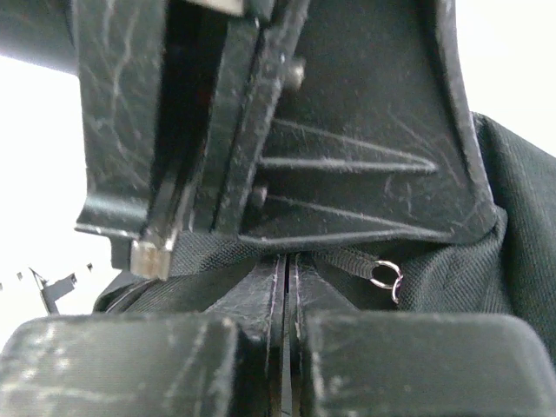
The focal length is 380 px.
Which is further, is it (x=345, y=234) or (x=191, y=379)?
(x=345, y=234)

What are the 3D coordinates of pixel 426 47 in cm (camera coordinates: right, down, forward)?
(2.8, -3.1, 7.0)

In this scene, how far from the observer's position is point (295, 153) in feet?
0.256

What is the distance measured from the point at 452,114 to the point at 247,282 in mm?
65

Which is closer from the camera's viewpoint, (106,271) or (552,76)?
(552,76)

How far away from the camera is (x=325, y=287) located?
97 mm

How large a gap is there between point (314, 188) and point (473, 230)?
5.0cm

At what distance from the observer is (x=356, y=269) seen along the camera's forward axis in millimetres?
127

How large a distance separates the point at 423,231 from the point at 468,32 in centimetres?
62.0

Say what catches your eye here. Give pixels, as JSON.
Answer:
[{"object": "zipper ring", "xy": [389, 276]}]

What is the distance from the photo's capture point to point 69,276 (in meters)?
0.626

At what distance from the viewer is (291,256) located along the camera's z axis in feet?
0.409

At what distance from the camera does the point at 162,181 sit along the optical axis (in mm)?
68

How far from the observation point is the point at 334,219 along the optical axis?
0.094 meters

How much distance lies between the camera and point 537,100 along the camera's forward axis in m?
0.546

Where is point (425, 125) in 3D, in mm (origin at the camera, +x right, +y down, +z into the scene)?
(32, -18, 81)

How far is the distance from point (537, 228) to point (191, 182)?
102 millimetres
